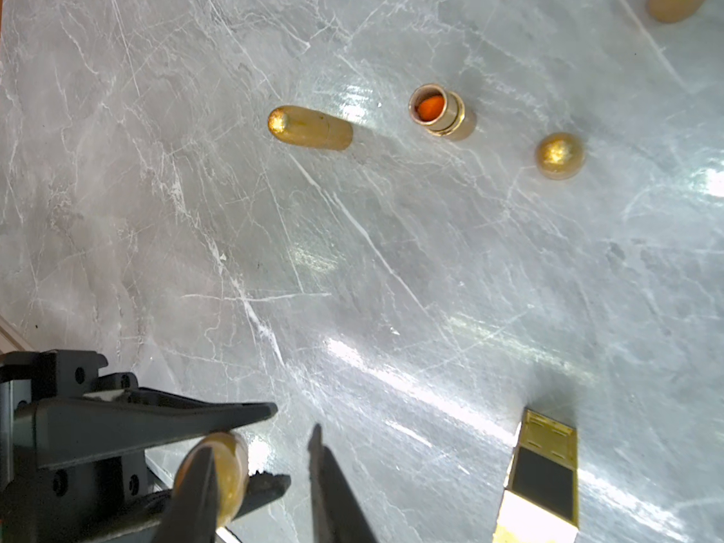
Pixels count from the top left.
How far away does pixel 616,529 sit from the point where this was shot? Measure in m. Roughly 0.247 m
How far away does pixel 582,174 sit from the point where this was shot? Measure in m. Roughly 0.227 m
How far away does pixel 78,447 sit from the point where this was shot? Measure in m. Roughly 0.133 m
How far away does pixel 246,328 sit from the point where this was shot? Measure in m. Roughly 0.318 m
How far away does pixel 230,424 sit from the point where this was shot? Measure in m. Roughly 0.152 m
